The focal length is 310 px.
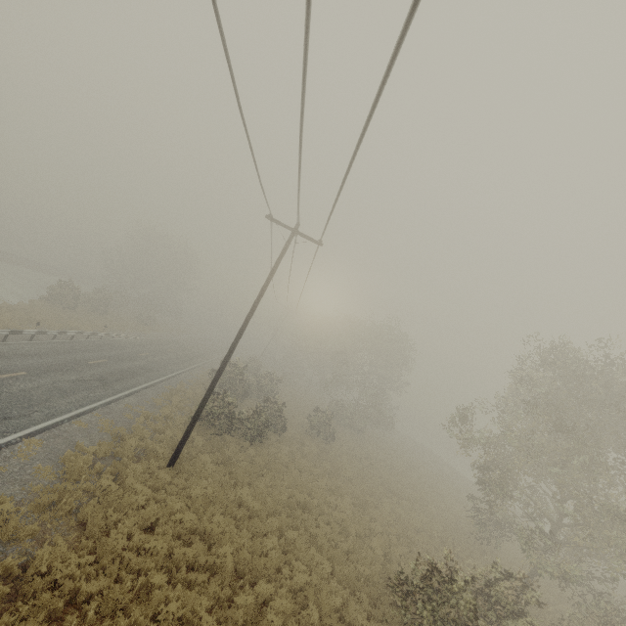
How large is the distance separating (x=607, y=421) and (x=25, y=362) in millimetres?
28497

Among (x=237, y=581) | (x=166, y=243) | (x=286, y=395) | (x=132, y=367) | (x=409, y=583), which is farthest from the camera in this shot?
(x=166, y=243)

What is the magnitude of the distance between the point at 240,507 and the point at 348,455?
15153 mm

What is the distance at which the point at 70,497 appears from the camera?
364 inches

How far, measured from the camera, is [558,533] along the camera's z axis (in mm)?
19656

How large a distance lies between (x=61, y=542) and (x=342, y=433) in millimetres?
28963

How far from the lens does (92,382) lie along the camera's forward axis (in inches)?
705

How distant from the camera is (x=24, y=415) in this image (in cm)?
1225

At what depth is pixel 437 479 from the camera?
32.3 m

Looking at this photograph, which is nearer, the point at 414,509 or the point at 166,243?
the point at 414,509

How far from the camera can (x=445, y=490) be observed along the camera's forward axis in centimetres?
2989

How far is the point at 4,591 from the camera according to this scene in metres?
6.50

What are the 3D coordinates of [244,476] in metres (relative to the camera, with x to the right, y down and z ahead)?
(-3.26, 7.75, 14.80)

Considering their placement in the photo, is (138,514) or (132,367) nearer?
(138,514)

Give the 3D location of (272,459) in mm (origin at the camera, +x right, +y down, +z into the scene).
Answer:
(-2503, 9015, 19297)

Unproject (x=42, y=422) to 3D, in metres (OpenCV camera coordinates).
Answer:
(-10.72, 4.32, 12.41)

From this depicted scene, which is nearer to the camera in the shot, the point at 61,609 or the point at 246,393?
the point at 61,609

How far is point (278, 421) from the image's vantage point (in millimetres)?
23656

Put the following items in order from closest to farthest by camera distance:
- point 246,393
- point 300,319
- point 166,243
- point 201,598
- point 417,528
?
point 201,598 → point 417,528 → point 246,393 → point 166,243 → point 300,319
